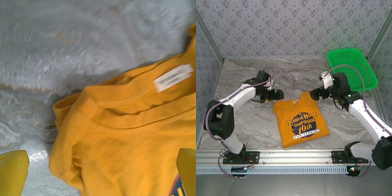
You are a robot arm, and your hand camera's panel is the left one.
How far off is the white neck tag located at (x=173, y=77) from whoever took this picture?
7.5 inches

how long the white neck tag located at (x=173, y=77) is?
1.9 inches

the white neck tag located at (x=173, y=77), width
0.7 inches

